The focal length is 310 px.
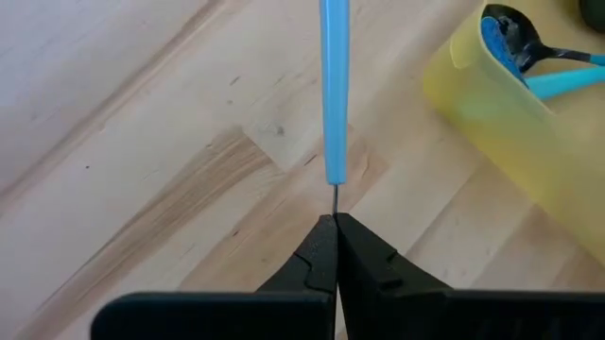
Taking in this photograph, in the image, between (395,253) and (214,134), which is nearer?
(395,253)

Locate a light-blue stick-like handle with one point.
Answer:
[330,94]

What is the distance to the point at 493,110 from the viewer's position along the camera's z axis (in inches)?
6.64

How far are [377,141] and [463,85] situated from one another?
2.22 inches

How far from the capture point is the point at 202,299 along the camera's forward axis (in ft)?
0.116

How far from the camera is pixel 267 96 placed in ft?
0.595

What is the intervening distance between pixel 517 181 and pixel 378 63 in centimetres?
12.2

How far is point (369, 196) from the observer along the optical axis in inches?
7.40

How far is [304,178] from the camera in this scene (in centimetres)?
18.2

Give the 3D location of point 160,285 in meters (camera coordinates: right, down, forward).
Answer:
(-0.080, 0.062, 0.168)

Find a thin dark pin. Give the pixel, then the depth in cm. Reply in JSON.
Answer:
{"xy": [336, 197], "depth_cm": 18.3}

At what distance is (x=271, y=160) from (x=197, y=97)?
0.056 meters

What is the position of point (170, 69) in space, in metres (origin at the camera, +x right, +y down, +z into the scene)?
(-0.077, -0.059, 0.174)

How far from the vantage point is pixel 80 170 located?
16.5 cm

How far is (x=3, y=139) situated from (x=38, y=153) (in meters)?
0.018

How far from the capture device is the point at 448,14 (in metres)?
0.202

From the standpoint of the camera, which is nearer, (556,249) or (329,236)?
(329,236)

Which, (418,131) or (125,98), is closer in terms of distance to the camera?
(125,98)

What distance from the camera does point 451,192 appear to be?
19.6 centimetres
